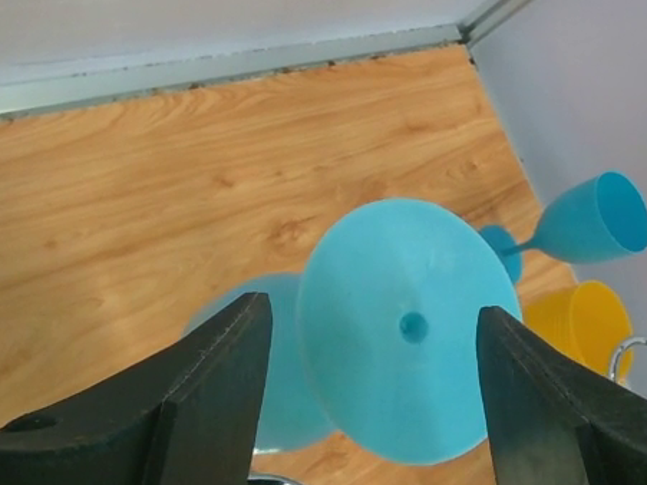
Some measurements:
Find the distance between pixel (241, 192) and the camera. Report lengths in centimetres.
54.8
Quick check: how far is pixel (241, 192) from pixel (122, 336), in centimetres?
15.9
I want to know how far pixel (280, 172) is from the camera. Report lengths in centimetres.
57.4
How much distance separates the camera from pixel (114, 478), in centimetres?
6.4
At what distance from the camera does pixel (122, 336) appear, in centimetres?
46.1
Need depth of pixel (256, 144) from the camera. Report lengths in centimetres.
57.0
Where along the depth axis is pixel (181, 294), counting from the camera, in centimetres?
49.3
